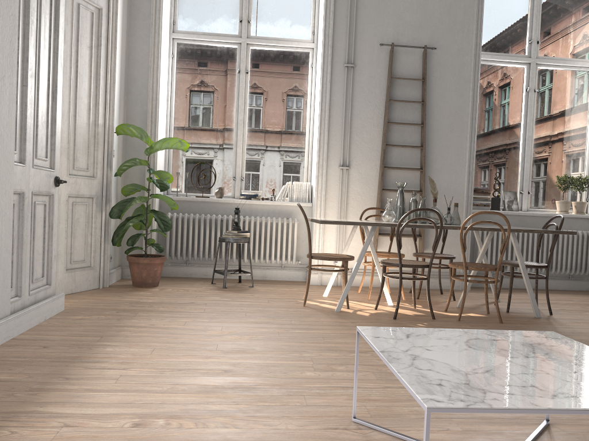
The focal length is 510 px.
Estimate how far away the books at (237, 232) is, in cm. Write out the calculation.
Edges: (225, 232), (249, 232)
Real size ≈ 26.6 cm
Size in pixels = 249 - 225 = 24 px
Distance from the camera = focal length * real size / size in pixels = 510 * 26.6 / 24 = 565.2 cm
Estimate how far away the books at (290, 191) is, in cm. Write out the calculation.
Edges: (290, 181), (290, 202)
Real size ≈ 25.1 cm
Size in pixels = 202 - 181 = 21 px
Distance from the camera = focal length * real size / size in pixels = 510 * 25.1 / 21 = 609.6 cm
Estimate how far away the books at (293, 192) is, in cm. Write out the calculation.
Edges: (294, 181), (292, 201)
Real size ≈ 24.4 cm
Size in pixels = sqrt((294 - 292)^2 + (201 - 181)^2) = 20 px
Distance from the camera = focal length * real size / size in pixels = 510 * 24.4 / 20 = 622.2 cm
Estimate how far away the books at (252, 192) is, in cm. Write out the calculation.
Edges: (241, 192), (263, 192)
Real size ≈ 26.4 cm
Size in pixels = 263 - 241 = 22 px
Distance from the camera = focal length * real size / size in pixels = 510 * 26.4 / 22 = 612.0 cm
